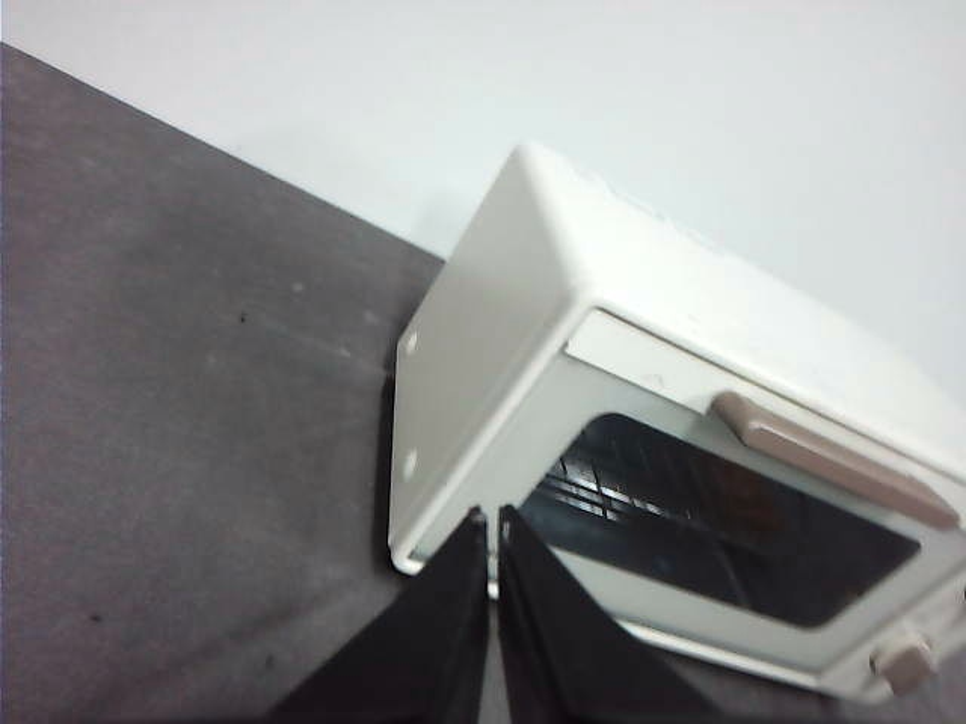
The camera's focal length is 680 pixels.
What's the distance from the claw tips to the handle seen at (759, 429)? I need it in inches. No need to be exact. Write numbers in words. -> Seven inches
